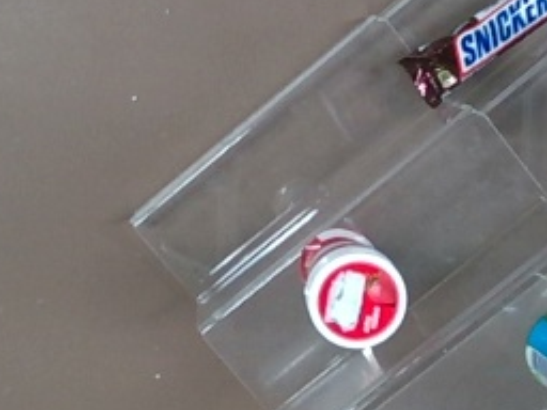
**Question:** What is the distance between the camera and the point at column 176, row 65, in millimetres? Just the number.
**Answer:** 587

**Question:** What is the depth value of the point at column 445, row 73, in millimetres? Just the number.
**Answer:** 527

**Question:** Please estimate how far the point at column 362, row 62 lies from the point at column 157, row 391. Use millimetres. Just the number.
**Answer:** 279

**Question:** The point at column 157, row 391 is how far from the camera, in millimetres? Just the number.
**Answer:** 621

**Question:** How far would I have to move to get from the point at column 176, row 65 to the point at column 5, row 261 in a straight line, in millimetres? Just the number.
**Answer:** 188

